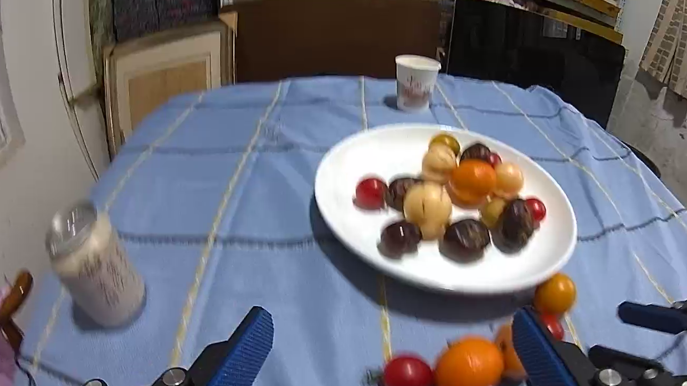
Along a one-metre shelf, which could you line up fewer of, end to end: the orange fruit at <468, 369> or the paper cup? the paper cup
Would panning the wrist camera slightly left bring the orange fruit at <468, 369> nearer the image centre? no
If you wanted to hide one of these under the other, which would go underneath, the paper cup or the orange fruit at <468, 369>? the orange fruit
